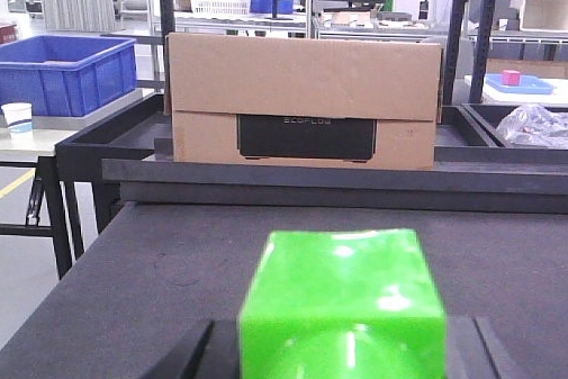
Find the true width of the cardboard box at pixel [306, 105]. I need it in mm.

approx. 212 mm

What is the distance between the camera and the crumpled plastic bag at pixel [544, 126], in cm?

approx. 167.0 cm

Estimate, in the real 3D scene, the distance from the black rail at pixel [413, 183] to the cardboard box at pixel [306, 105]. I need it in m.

approx. 0.229 m

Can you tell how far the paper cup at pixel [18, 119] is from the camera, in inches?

approx. 54.4 in

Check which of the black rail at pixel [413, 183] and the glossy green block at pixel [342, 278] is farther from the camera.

the black rail

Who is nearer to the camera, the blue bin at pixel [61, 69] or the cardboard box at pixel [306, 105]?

the cardboard box

